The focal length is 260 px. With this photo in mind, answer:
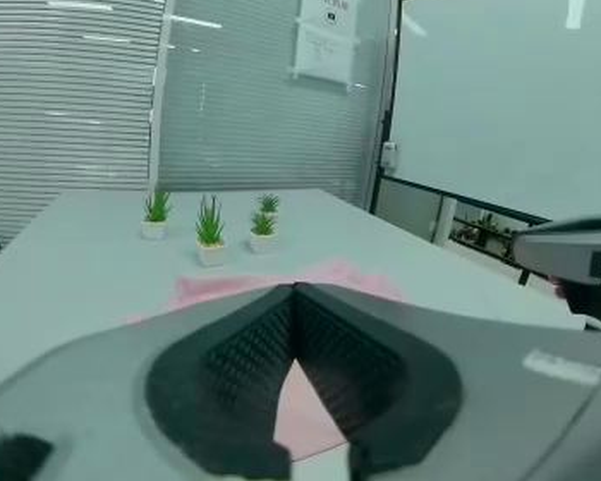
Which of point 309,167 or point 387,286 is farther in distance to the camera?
point 309,167

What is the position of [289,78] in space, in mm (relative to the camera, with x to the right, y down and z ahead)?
(-42, -664, 925)

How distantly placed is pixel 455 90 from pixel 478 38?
225mm

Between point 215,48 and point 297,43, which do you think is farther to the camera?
point 297,43

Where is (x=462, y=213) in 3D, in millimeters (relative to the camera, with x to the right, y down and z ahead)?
(1510, -176, 2240)

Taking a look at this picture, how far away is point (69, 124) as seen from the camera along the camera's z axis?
2.035 ft

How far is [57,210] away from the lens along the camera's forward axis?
0.550 meters

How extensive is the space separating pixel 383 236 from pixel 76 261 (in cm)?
73.2

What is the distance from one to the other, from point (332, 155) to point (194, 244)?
0.867 meters

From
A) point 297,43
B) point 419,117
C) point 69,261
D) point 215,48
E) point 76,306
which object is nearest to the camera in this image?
point 76,306

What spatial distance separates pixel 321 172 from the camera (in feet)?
3.992

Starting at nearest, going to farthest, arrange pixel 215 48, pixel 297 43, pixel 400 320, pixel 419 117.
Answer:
1. pixel 400 320
2. pixel 215 48
3. pixel 297 43
4. pixel 419 117

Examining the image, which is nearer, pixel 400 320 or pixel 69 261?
pixel 400 320

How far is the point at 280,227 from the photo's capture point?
0.710 meters

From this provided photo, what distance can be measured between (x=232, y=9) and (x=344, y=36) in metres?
0.540

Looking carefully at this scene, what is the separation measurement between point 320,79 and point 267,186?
21.29 inches

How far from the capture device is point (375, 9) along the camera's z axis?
3.137ft

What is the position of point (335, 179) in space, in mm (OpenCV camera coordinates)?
(180, -301, 1279)

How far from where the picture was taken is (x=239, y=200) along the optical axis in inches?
34.45

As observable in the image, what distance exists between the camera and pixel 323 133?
1127mm

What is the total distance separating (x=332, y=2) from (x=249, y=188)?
3.053 feet

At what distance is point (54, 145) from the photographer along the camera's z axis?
2.044 feet

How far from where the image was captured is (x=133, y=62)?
627 mm
